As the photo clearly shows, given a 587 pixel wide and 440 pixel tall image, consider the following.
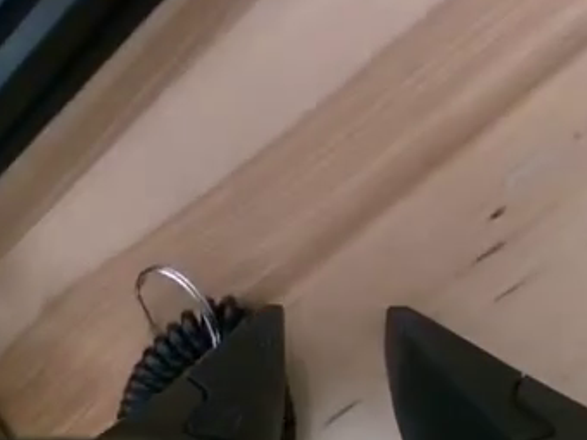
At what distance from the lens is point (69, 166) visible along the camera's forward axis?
129 millimetres

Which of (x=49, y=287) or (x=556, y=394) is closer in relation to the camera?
(x=556, y=394)

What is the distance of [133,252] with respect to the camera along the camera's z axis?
12.5 cm

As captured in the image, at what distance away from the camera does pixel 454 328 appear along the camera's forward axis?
0.343 ft

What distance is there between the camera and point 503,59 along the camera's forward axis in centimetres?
10.1

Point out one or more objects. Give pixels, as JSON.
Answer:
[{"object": "metal ring", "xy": [175, 323]}]

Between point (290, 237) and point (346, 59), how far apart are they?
0.119ft

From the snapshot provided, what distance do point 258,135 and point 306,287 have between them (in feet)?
0.107

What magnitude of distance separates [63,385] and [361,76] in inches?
3.89

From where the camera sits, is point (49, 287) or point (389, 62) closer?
point (389, 62)

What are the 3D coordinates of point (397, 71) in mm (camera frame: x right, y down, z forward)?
(20, -28, 106)

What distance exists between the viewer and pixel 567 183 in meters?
0.098

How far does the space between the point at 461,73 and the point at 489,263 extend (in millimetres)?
35

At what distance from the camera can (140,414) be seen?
64 millimetres

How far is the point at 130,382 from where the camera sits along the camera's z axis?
11.9cm

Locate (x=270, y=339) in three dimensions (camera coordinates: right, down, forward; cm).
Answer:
(-0.4, 1.9, 8.9)

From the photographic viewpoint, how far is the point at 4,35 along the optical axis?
0.112m
